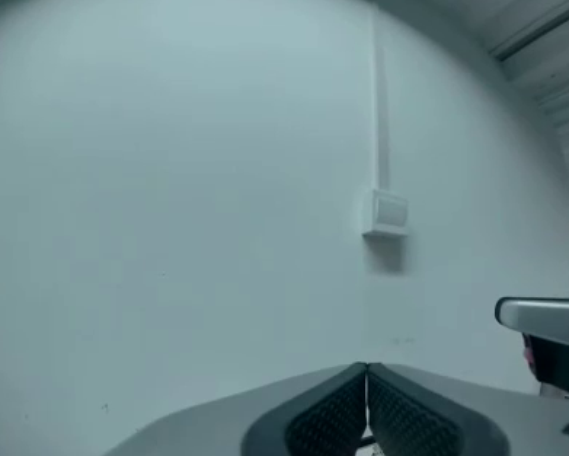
depth to point (x=488, y=136) = 22.7 inches
larger camera distance point (x=462, y=82) or point (x=411, y=175) = Point (x=462, y=82)
larger camera distance point (x=355, y=415) or point (x=220, y=191) = Point (x=220, y=191)
point (x=229, y=95) z distance from camera = 17.1 inches
true distance point (x=229, y=95) to point (x=411, y=175) = 17.1 inches
